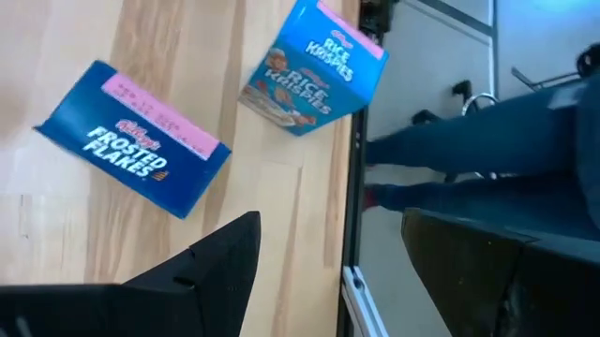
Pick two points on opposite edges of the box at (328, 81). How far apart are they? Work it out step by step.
Actual span ≈ 7.0 cm
Endpoints: (271, 46), (365, 104)
Apparent span = √((365 - 271)² + (104 - 46)²) = 110 px
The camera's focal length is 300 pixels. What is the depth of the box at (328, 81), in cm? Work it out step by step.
Depth = focal length × actual span / apparent span = 300 × 7.0 / 110 = 19.1 cm
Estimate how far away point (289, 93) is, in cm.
23.2
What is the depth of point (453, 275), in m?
0.08
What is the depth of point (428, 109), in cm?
146.5
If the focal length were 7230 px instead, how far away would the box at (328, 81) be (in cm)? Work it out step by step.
Depth = focal length × actual span / apparent span = 7230 × 7.0 / 110 = 460.1 cm
